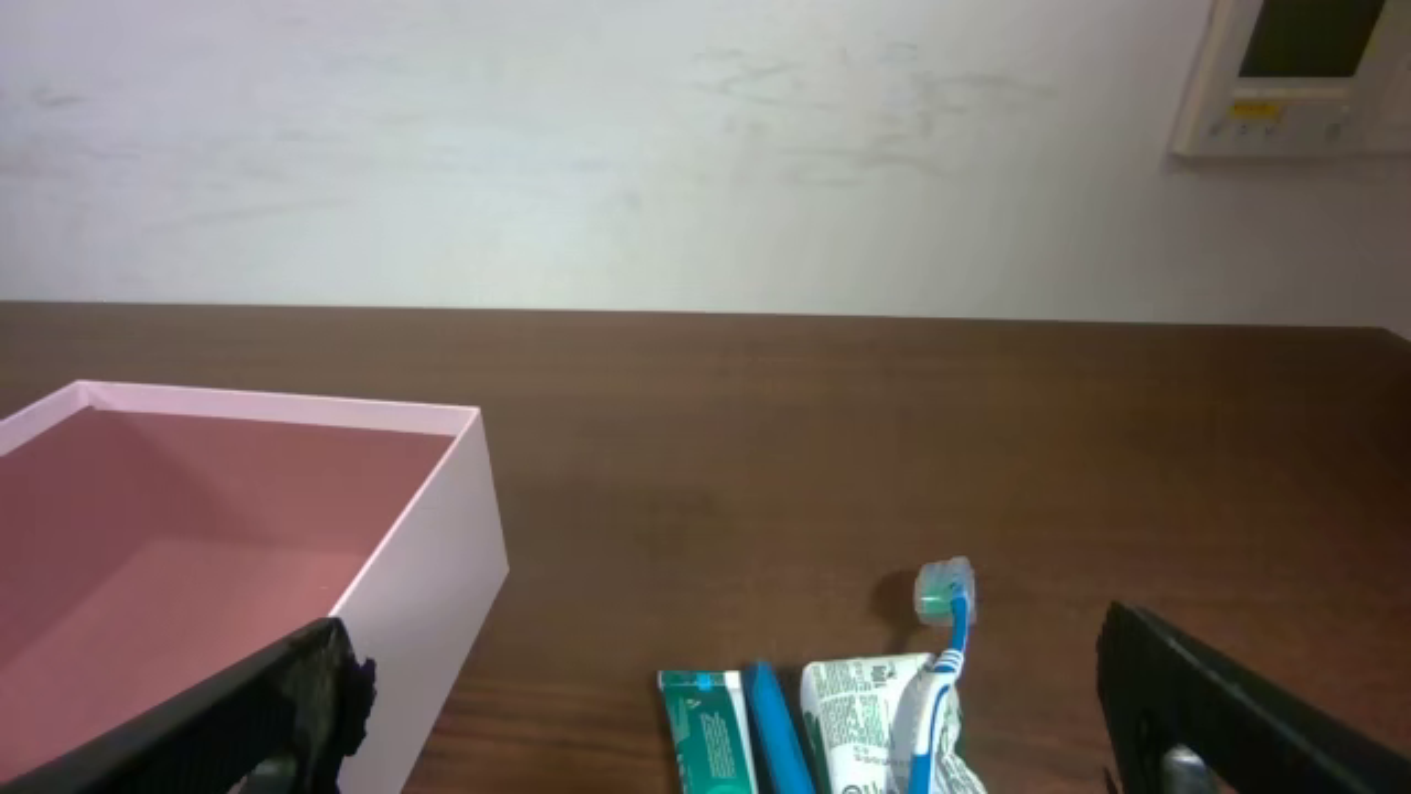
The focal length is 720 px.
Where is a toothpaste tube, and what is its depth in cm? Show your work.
Pixel: (711, 731)
Endpoints: (674, 737), (748, 726)
Size in the image = √((748 - 674)² + (737 - 726)²) = 75 px
Physical size ≈ 2.7 cm
Depth = focal length · physical size / size in the image = 720 · 2.7 / 75 = 25.9 cm
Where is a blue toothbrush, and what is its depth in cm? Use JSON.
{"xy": [946, 664], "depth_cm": 25.6}
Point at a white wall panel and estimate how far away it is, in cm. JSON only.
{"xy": [1301, 80], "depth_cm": 50.5}
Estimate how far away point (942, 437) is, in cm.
45.7
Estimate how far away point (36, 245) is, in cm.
62.9
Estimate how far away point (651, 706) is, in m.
0.28
